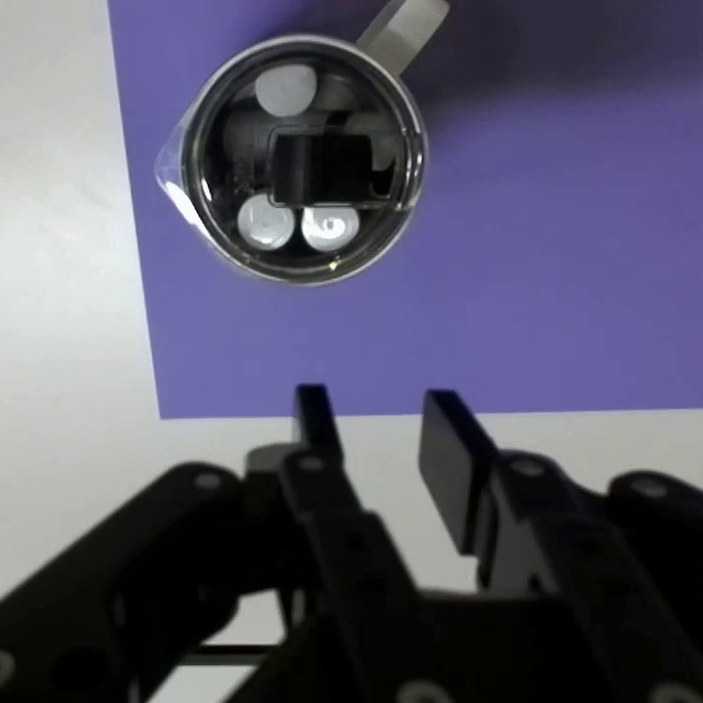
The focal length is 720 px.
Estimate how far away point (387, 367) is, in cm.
38.2
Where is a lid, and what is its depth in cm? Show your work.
Pixel: (317, 169)
Edges: (233, 263), (370, 55)
Apparent size = sqrt((370 - 233)^2 + (263 - 55)^2) = 249 px
Actual size ≈ 8.3 cm
Depth = focal length * actual size / apparent size = 720 * 8.3 / 249 = 24.0 cm
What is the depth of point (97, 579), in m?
0.095
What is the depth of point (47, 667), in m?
0.081
